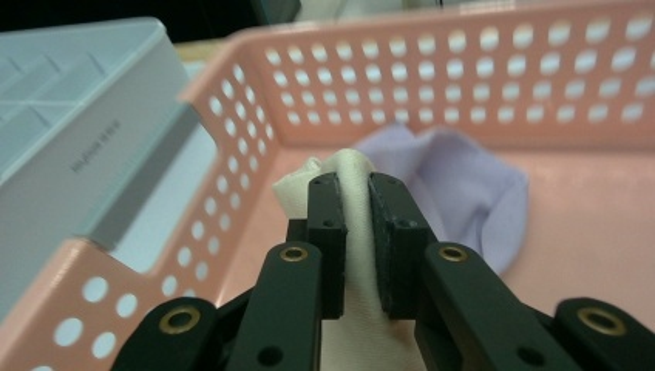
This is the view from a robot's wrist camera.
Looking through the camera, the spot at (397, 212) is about 83 mm away.
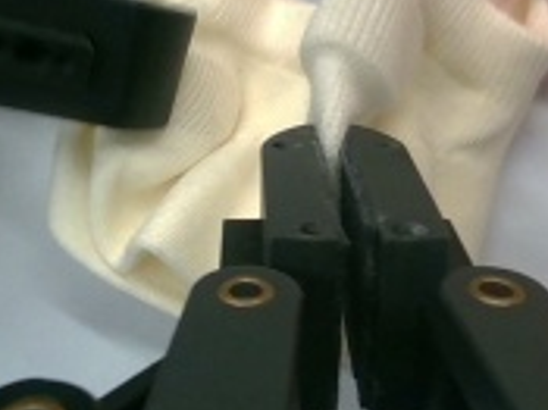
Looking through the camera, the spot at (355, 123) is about 103 mm away.
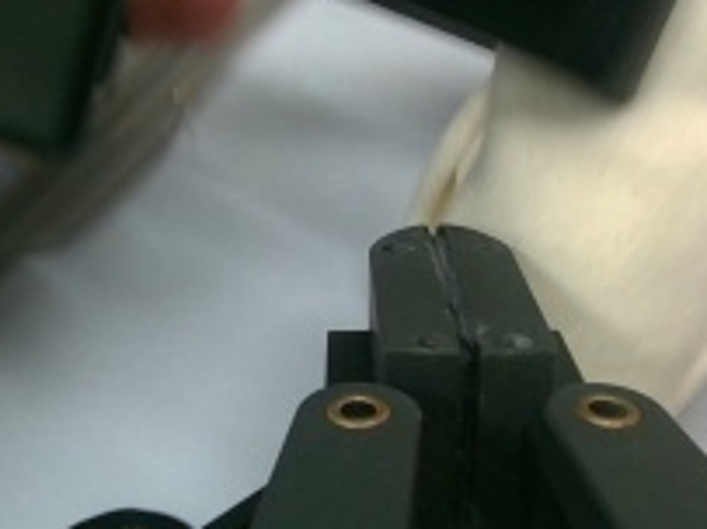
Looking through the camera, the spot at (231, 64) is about 170 mm away.
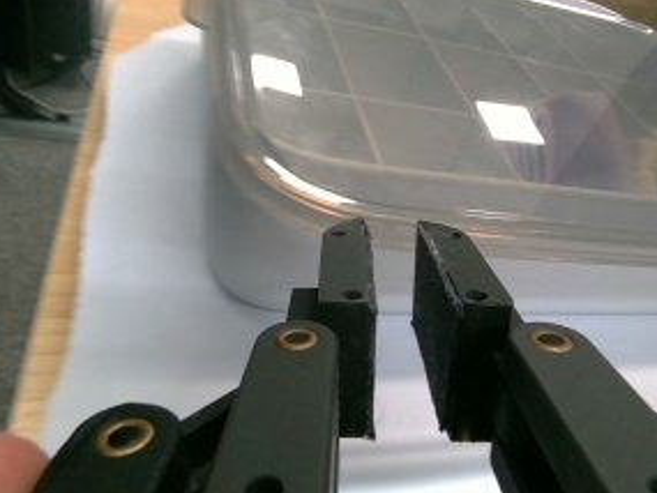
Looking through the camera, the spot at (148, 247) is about 206 mm away.
